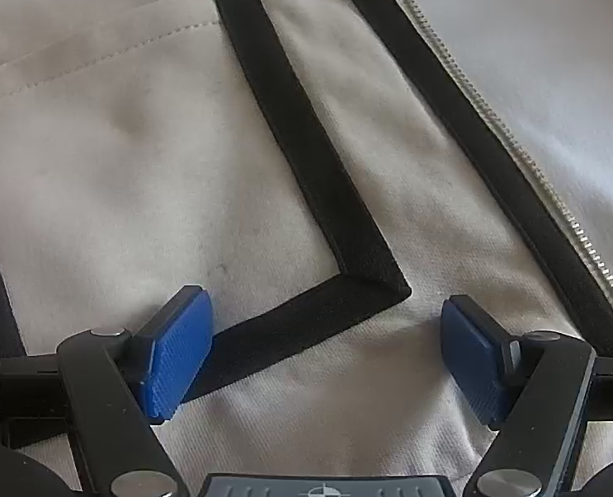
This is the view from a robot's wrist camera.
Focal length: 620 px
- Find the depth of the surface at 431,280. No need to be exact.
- 155 mm
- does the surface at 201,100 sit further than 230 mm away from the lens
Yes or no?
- No
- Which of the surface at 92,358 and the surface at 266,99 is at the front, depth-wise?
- The surface at 92,358
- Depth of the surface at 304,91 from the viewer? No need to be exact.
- 183 mm
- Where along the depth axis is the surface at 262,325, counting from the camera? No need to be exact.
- 149 mm
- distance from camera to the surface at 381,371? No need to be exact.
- 145 mm
